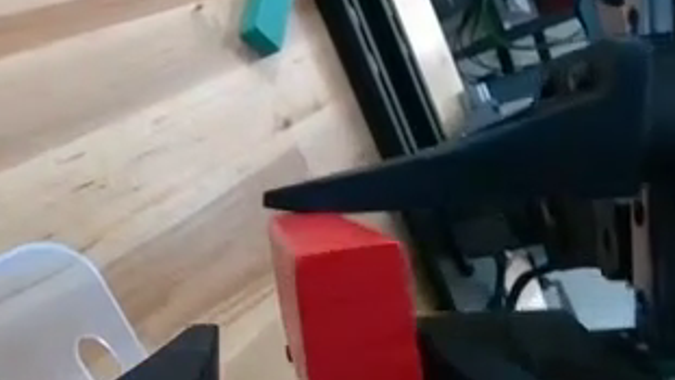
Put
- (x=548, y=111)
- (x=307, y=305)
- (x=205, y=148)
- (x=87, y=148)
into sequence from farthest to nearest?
(x=205, y=148) → (x=87, y=148) → (x=548, y=111) → (x=307, y=305)

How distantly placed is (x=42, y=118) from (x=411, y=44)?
0.351 meters

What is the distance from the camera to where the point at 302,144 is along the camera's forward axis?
44.8cm

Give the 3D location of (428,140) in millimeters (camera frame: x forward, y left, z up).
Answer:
(549, -68, 37)

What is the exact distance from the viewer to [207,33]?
1.313ft

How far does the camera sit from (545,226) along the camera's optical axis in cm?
50.2

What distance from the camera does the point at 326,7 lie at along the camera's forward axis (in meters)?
0.502

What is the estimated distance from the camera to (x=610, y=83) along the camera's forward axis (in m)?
0.156

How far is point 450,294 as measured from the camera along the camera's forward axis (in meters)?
0.520

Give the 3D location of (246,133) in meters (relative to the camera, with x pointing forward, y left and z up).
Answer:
(0.407, 0.054, 0.032)

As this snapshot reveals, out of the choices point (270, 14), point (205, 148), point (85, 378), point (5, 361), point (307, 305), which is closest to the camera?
point (307, 305)

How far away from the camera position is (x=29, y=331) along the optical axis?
0.886ft

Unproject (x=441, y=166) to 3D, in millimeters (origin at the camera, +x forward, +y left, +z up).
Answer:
(155, -22, 5)

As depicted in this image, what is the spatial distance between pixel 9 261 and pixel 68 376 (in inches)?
2.11

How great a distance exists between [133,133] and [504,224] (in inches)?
11.14

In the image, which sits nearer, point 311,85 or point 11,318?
point 11,318

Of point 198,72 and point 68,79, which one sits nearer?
point 68,79

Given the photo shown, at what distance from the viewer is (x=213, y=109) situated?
1.280 ft

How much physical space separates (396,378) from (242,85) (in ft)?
1.110

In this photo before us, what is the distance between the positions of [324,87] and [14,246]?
0.259 m

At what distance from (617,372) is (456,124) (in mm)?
466

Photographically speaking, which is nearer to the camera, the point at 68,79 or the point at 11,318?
the point at 11,318

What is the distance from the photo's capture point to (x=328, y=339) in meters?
0.092
